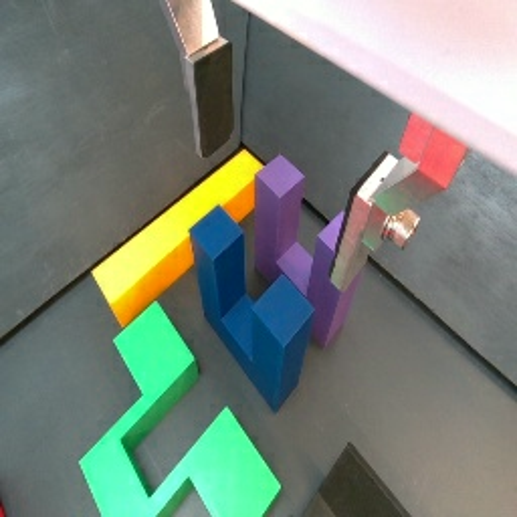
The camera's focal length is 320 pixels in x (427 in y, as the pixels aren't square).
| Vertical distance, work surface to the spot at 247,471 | 1.2 inches |
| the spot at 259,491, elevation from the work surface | 1.2 inches |
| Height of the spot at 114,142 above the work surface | 2.5 inches |
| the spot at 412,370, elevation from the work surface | 0.0 inches |
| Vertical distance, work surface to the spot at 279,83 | 2.5 inches |
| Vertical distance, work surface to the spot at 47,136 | 3.5 inches |
